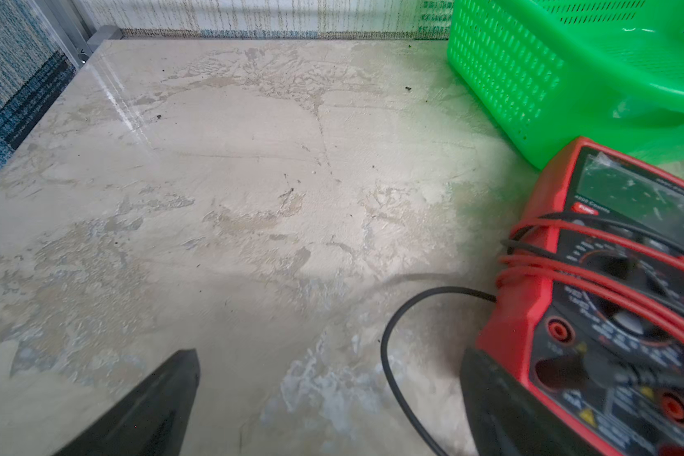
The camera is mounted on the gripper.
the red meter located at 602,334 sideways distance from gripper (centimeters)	right 11.1
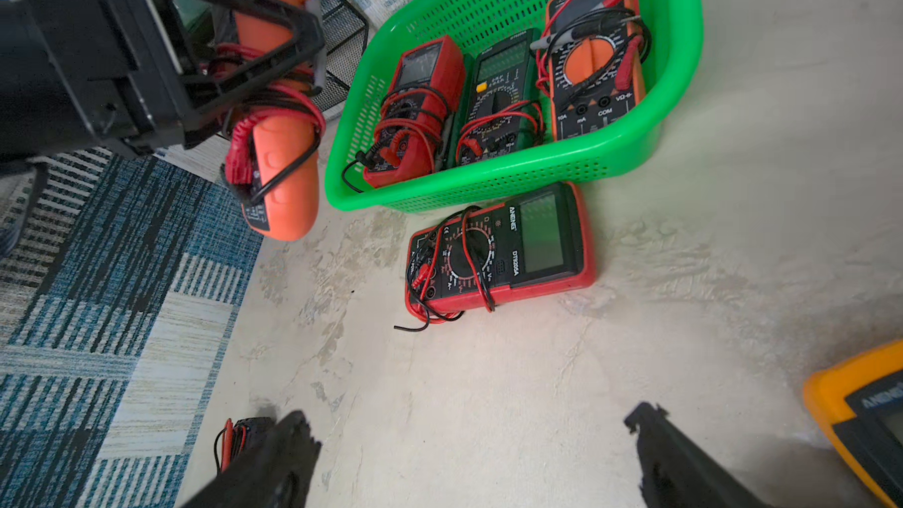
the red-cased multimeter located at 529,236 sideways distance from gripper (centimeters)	right 4.7
